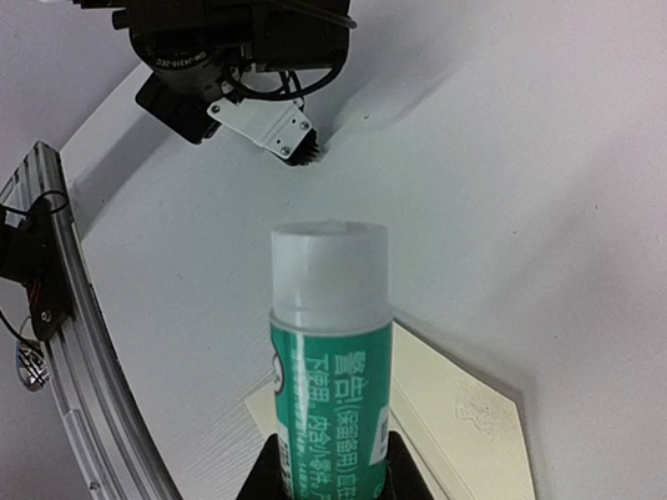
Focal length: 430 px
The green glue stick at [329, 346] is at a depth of 63 millimetres.
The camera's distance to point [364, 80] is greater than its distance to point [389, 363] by 301 millimetres.
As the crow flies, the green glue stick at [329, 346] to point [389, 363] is 12 millimetres.
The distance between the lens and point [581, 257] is 262 millimetres.
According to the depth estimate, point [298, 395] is 66 millimetres from the camera.
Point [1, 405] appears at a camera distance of 433 millimetres.
